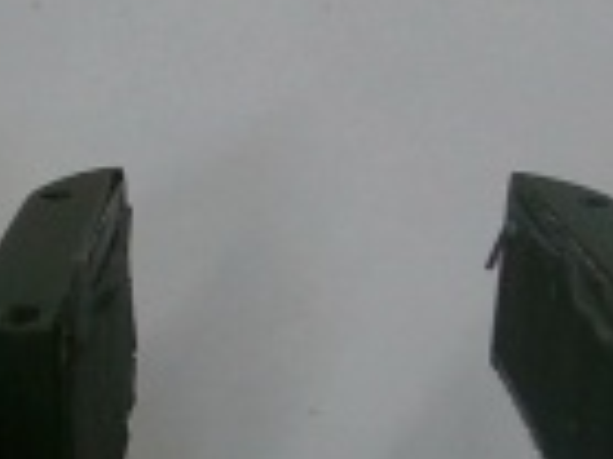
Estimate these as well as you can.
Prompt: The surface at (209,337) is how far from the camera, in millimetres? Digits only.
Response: 144

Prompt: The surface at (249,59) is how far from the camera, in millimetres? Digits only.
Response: 162

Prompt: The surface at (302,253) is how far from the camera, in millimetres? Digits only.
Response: 153

